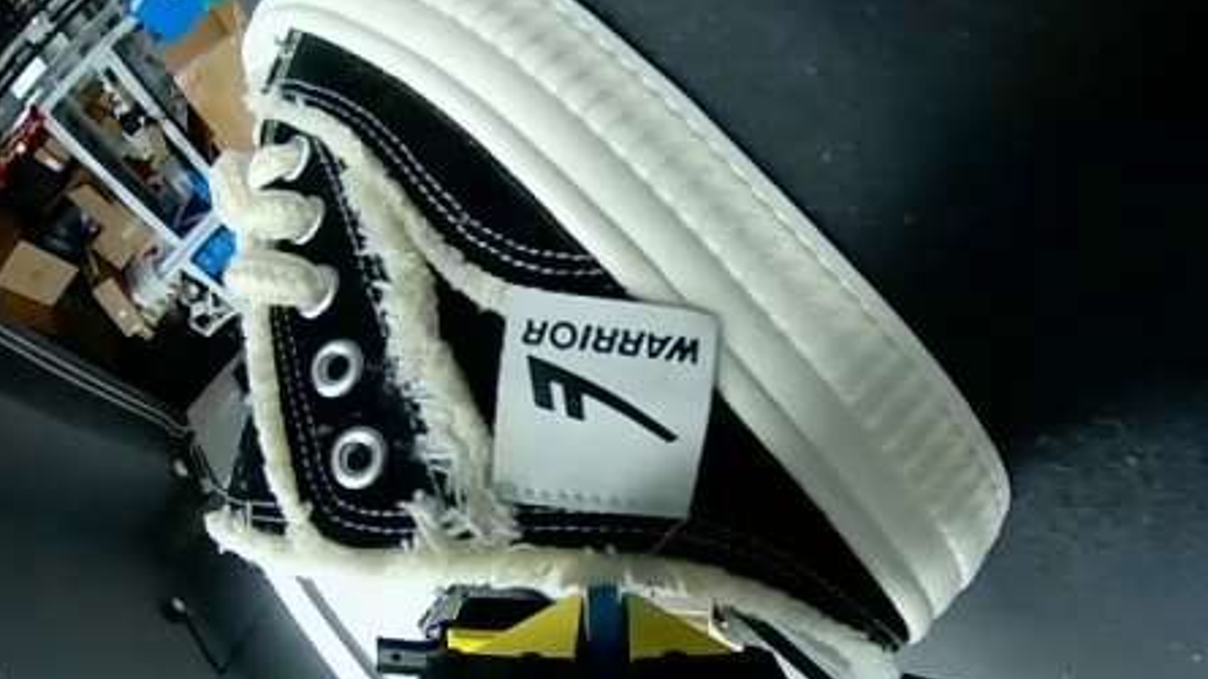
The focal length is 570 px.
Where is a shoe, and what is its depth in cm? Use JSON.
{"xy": [476, 158], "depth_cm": 9.7}
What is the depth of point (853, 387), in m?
0.093
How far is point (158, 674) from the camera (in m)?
2.058
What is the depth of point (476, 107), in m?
0.094
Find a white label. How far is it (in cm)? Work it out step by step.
Location: (606, 378)
Edges: (498, 392), (707, 419)
Apparent span = √((707 − 498)² + (419 − 392)²) = 211 px
Physical span ≈ 3.5 cm
Depth = focal length × physical span ÷ apparent span = 570 × 3.5 ÷ 211 = 9.5 cm
